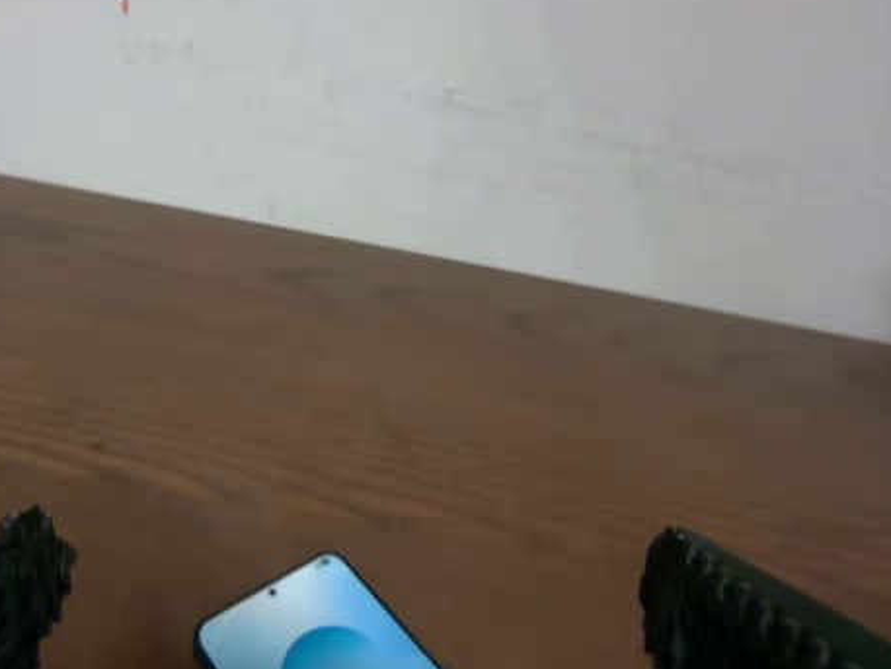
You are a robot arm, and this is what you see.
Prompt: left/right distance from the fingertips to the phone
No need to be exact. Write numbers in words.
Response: Left sixteen millimetres

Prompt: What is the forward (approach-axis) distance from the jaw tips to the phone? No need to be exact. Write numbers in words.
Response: One hundred five millimetres

